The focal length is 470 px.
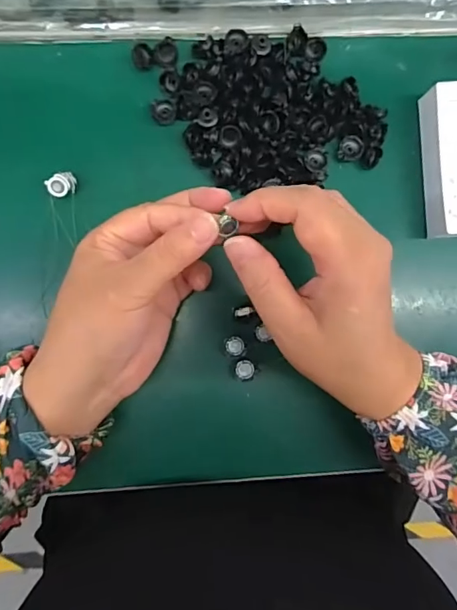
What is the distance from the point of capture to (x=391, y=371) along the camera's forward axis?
0.785ft

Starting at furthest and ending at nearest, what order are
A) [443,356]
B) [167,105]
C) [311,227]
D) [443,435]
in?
[167,105] → [443,356] → [443,435] → [311,227]

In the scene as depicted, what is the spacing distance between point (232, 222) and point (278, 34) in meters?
0.17

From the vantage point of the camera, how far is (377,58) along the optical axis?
1.078 ft

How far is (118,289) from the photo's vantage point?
219 millimetres

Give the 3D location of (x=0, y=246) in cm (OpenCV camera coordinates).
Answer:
(-15.3, -3.9, 31.2)

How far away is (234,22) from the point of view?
1.028 feet

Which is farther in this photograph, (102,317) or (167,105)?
(167,105)

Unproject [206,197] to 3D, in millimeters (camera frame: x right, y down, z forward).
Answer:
(-12, -58, 254)

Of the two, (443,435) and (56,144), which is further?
(56,144)

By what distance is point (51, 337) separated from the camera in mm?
232

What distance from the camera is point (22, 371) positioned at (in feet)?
0.78

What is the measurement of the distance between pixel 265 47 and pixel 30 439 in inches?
11.08

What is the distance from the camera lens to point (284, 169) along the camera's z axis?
309 millimetres

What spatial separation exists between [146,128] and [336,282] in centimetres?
18.7

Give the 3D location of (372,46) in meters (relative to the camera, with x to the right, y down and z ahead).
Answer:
(0.101, -0.182, 0.328)

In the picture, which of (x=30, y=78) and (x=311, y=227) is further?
(x=30, y=78)

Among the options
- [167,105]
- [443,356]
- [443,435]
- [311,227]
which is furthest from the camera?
[167,105]

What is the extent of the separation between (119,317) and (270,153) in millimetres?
160

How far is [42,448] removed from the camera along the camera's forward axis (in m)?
0.23

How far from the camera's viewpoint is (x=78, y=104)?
318 millimetres

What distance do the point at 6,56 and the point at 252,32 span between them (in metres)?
0.17
